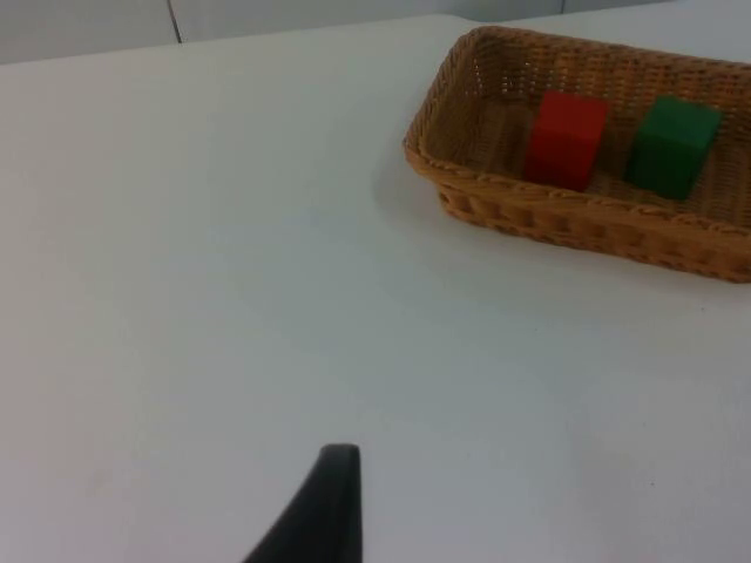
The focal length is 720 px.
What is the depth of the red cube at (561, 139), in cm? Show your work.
True size: about 4.7 cm
Endpoints: (533, 132), (598, 148)
Size in the image = sqrt((598 - 533)^2 + (148 - 132)^2) = 67 px
Depth = focal length * true size / size in the image = 720 * 4.7 / 67 = 50.5 cm
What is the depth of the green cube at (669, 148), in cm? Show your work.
True size: about 6.7 cm
Endpoints: (654, 190), (688, 102)
Size in the image = sqrt((688 - 654)^2 + (190 - 102)^2) = 94 px
Depth = focal length * true size / size in the image = 720 * 6.7 / 94 = 51.3 cm
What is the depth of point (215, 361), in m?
0.47
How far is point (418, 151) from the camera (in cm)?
49.9
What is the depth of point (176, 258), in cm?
53.5
